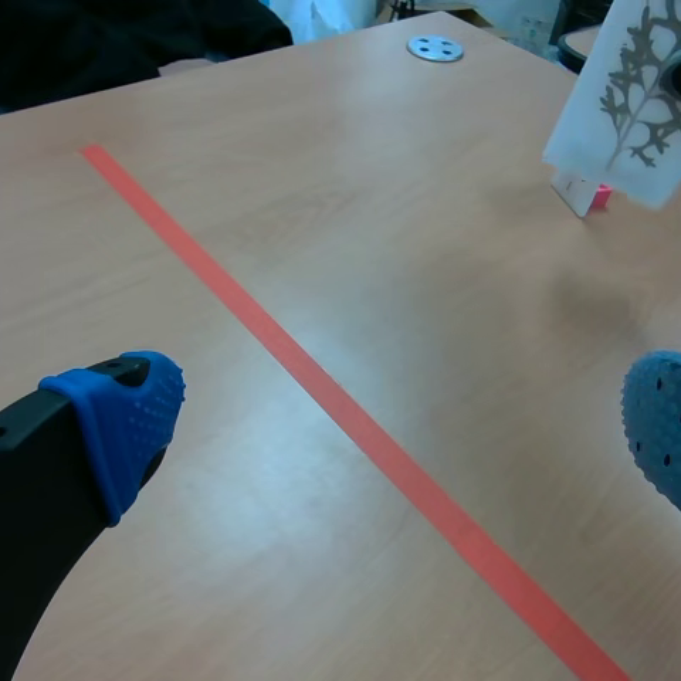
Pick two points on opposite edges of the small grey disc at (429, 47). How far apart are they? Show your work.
Physical size ≈ 6.8 cm
Edge pixels: (407, 45), (462, 51)
Apparent size = √((462 - 407)² + (51 - 45)²) = 55 px
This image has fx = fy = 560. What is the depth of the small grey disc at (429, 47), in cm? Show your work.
Depth = focal length · physical size / apparent size = 560 · 6.8 / 55 = 69.2 cm
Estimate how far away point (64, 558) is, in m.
0.08
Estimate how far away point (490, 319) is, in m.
0.40
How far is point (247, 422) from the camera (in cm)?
32.9
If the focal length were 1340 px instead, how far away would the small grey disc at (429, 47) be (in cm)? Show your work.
Depth = focal length · physical size / apparent size = 1340 · 6.8 / 55 = 165.7 cm
